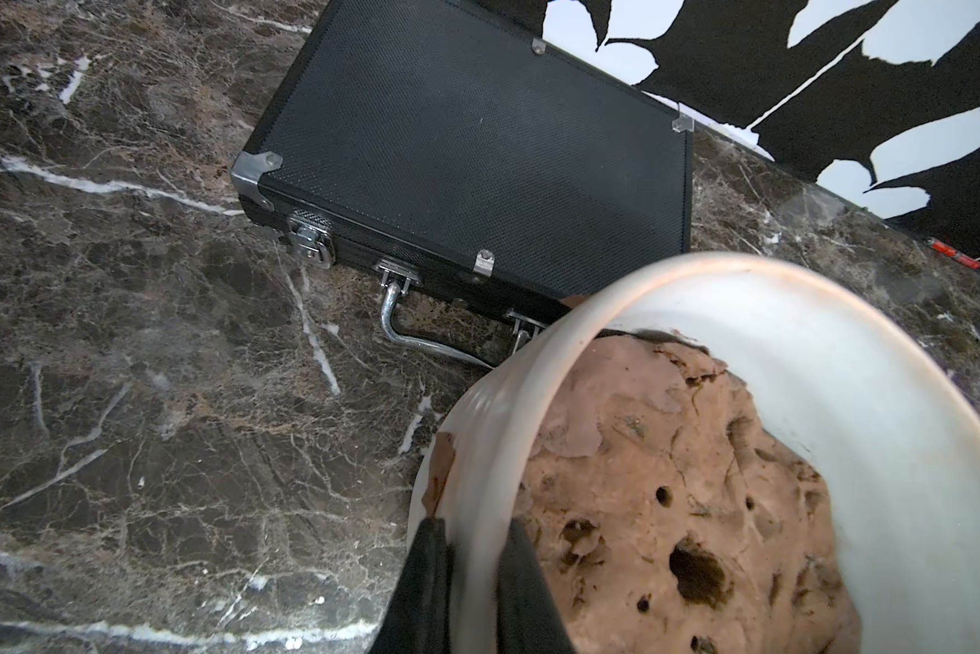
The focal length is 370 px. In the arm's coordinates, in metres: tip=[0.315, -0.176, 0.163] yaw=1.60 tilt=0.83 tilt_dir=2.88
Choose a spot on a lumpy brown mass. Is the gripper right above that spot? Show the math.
Lumpy brown mass: pixel (672, 510)
Spot straight below the gripper: (472, 534)
Gap right in the picture ≈ 0.075 m
Gap up in the picture ≈ 0.002 m
Picture right, in the arm's axes = (cos(yaw), sin(yaw)) = (cos(1.60), sin(1.60)) = (-0.029, 1.000)
Picture up, in the arm's axes = (-sin(yaw), cos(yaw)) = (-1.000, -0.029)
Move = gap right × picture right + gap up × picture up = 0.075 × (-0.029, 1.000) + 0.002 × (-1.000, -0.029) = (-0.004, 0.075) m
Goal = tip + move = (0.315, -0.176) + (-0.004, 0.075) = (0.311, -0.101) m
Distance to move = √((-0.004)² + 0.075²) = 0.075 m
Lined up (within 0.02 m)? 0.075 ≥ 0.02, so no
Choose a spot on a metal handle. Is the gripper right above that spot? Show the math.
Metal handle: pixel (420, 343)
Spot straight below the gripper: (472, 534)
Gap right in the picture ≈ 0.009 m (measured in the arm's xy plane; from this camera angle, the point appears left of the landing spot)
Gap up in the picture ≈ 0.088 m
Picture right, in the arm's axes = (cos(yaw), sin(yaw)) = (cos(1.60), sin(1.60)) = (-0.029, 1.000)
Picture up, in the arm's axes = (-sin(yaw), cos(yaw)) = (-1.000, -0.029)
Move = gap right × picture right + gap up × picture up = 0.009 × (-0.029, 1.000) + 0.088 × (-1.000, -0.029) = (-0.088, 0.006) m
Goal = tip + move = (0.315, -0.176) + (-0.088, 0.006) = (0.227, -0.170) m
Distance to move = √((-0.088)² + 0.006²) = 0.088 m
Lined up (within 0.02 m)? 0.088 ≥ 0.02, so no
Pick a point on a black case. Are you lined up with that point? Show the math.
Black case: pixel (442, 140)
Spot straight below the gripper: (472, 534)
Gap right in the picture ≈ 0.009 m (measured in the arm's xy plane; from this camera angle, the point appears left of the landing spot)
Gap up in the picture ≈ 0.201 m
Picture right, in the arm's axes = (cos(yaw), sin(yaw)) = (cos(1.60), sin(1.60)) = (-0.029, 1.000)
Picture up, in the arm's axes = (-sin(yaw), cos(yaw)) = (-1.000, -0.029)
Move = gap right × picture right + gap up × picture up = 0.009 × (-0.029, 1.000) + 0.201 × (-1.000, -0.029) = (-0.201, 0.003) m
Goal = tip + move = (0.315, -0.176) + (-0.201, 0.003) = (0.114, -0.173) m
Distance to move = √((-0.201)² + 0.003²) = 0.201 m
Lined up (within 0.02 m)? 0.201 ≥ 0.02, so no
